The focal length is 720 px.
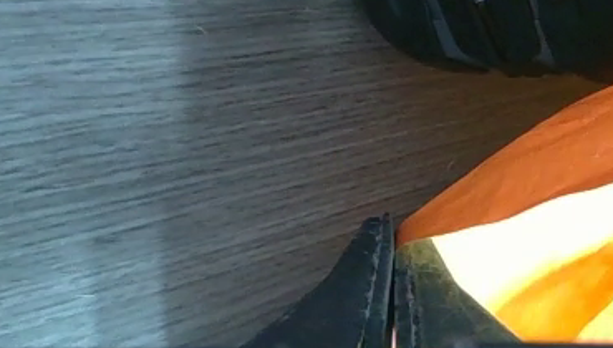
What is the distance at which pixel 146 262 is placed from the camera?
0.585 ft

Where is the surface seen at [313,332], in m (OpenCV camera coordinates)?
(0.001, 0.019, 0.088)

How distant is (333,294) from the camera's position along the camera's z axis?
10.2cm

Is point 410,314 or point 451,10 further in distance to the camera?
point 451,10

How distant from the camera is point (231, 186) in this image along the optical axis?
187 mm

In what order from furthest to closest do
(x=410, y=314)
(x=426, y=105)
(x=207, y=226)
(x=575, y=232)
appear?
1. (x=575, y=232)
2. (x=426, y=105)
3. (x=207, y=226)
4. (x=410, y=314)

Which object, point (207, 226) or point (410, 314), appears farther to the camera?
point (207, 226)

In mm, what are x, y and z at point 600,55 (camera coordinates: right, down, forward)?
(60, -24, 138)

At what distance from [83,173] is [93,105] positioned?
0.050 feet

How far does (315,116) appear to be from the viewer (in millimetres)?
197

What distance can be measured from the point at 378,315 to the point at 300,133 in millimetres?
107

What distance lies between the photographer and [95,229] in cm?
17.1

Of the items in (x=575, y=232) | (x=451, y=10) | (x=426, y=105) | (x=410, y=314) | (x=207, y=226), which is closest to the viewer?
(x=410, y=314)

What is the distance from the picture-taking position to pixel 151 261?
0.179m

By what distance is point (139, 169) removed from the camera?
17.4cm

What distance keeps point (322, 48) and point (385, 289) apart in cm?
10.4

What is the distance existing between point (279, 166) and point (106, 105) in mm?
47

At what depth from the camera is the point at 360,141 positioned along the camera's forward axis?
0.206 m

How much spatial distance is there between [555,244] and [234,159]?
0.394ft

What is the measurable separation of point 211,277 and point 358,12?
82 millimetres

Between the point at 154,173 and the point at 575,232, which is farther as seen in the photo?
the point at 575,232

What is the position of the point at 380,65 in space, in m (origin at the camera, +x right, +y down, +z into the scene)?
(0.022, -0.032, 0.206)

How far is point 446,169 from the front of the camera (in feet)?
0.740
